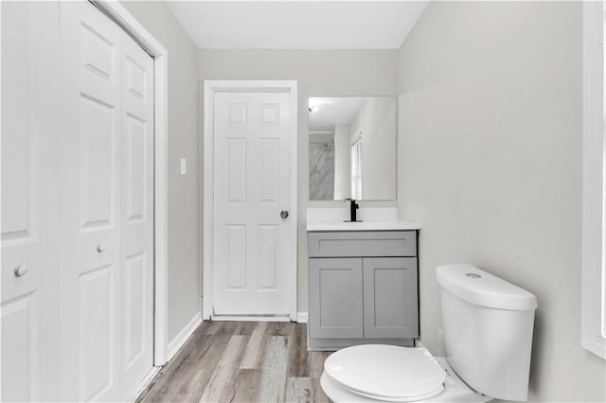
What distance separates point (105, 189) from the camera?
1.54 meters

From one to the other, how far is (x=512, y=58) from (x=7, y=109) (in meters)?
1.74

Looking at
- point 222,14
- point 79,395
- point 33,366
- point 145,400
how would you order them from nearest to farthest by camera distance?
point 33,366 → point 79,395 → point 145,400 → point 222,14

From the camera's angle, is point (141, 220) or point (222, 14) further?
point (222, 14)

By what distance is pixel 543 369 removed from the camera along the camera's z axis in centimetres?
112

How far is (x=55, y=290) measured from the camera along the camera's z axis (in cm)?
122

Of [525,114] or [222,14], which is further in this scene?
[222,14]

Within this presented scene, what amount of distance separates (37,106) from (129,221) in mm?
772

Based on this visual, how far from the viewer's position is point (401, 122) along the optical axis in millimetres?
2764

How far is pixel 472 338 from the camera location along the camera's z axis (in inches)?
45.1

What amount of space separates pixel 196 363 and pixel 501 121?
7.06 ft

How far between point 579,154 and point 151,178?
2.03 meters

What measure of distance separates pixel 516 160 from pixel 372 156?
1600 millimetres

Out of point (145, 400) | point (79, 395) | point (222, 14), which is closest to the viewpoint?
point (79, 395)

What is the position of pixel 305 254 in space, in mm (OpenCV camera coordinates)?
(20, 453, 2879)

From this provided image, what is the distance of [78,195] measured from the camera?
1.35 metres

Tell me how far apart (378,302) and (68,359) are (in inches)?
69.1

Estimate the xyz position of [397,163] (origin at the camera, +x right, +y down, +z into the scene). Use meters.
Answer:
(0.81, -0.33, 2.87)

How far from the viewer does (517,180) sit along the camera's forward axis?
1248mm

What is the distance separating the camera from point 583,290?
3.12 ft

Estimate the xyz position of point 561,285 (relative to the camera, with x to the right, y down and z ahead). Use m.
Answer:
(0.80, 0.26, 1.04)

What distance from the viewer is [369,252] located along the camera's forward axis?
7.65 ft
